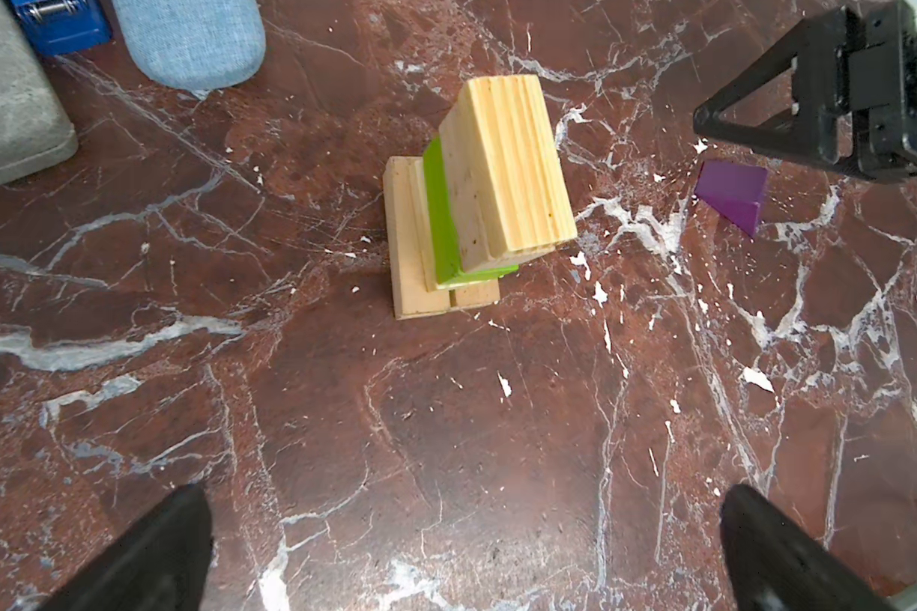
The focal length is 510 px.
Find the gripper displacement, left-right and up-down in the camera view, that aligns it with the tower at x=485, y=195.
right: 0.007 m, up: 0.018 m

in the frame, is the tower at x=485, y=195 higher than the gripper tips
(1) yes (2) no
(1)

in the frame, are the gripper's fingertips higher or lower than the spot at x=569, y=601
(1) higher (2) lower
(1)

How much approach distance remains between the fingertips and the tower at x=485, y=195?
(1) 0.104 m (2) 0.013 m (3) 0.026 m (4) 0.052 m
(1)

